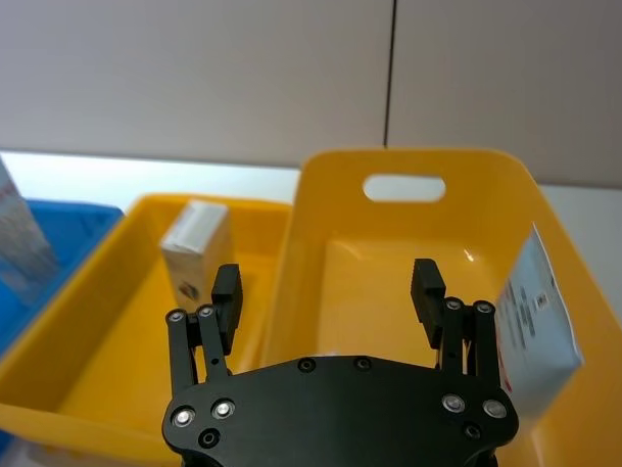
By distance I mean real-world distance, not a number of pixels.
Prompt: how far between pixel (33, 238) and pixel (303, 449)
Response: 357mm

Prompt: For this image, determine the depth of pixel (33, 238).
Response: 353mm

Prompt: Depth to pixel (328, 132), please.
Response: 496mm

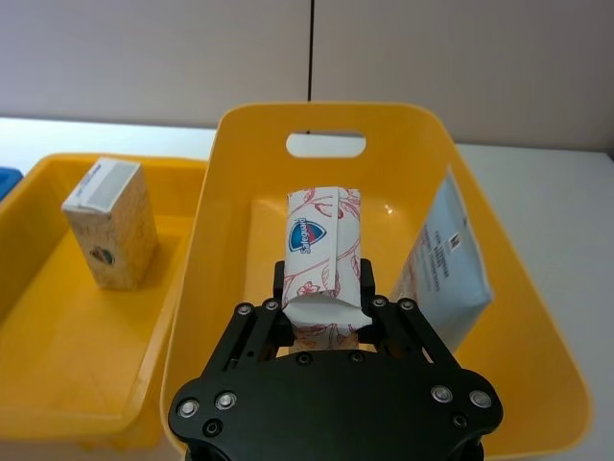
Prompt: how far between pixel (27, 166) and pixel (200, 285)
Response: 358mm

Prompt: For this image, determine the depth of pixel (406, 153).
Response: 389mm

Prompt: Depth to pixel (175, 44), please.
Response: 422mm

